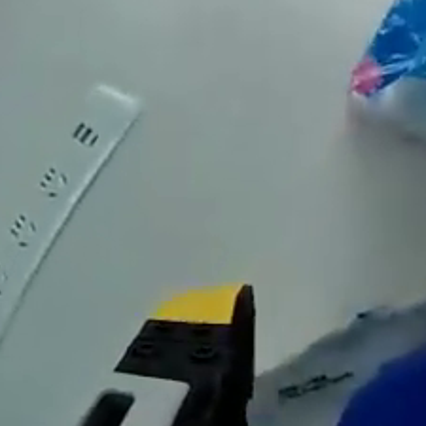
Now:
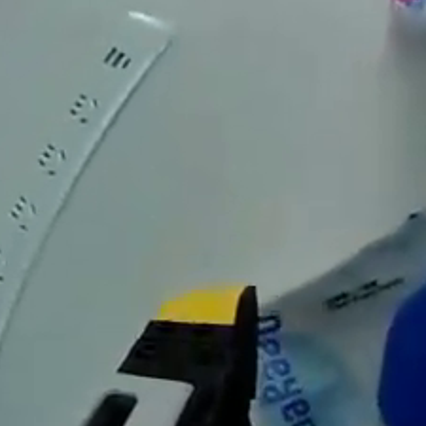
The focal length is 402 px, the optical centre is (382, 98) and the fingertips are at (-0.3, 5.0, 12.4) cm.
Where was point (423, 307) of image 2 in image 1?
[374, 398]
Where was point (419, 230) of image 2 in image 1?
[368, 327]
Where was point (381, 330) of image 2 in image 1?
[332, 419]
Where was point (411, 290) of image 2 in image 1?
[361, 383]
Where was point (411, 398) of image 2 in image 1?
out of view
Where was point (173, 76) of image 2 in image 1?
[139, 155]
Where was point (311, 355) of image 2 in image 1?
out of view
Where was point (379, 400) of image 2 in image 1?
out of view
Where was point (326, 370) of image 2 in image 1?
out of view
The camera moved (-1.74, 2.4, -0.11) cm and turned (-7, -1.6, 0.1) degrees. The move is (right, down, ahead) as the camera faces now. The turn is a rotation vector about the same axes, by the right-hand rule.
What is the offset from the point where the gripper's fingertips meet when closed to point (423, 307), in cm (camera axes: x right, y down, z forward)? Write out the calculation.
Same point in image 1: (374, 398)
Lens distortion: too large to triangulate
Depth ~ 15.3 cm
Right of the camera ~ 1.7 cm
Down from the camera ~ 8.9 cm
Offset = (right, down, depth) - fingertips = (1.7, 8.9, 15.3) - (-0.3, 5.0, 12.4) = (2.0, 3.9, 2.9) cm
If I closed now, would that point be between the fingertips? no
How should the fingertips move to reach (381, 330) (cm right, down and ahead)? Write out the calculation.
Same point in image 1: (332, 419)
Lens distortion: too large to triangulate
Depth ~ 14.9 cm
Right of the camera ~ 0.0 cm
Down from the camera ~ 9.8 cm
Offset = (right, down, depth) - fingertips = (0.0, 9.8, 14.9) - (-0.3, 5.0, 12.4) = (0.3, 4.8, 2.5) cm
If I closed now, would that point be between the fingertips? no
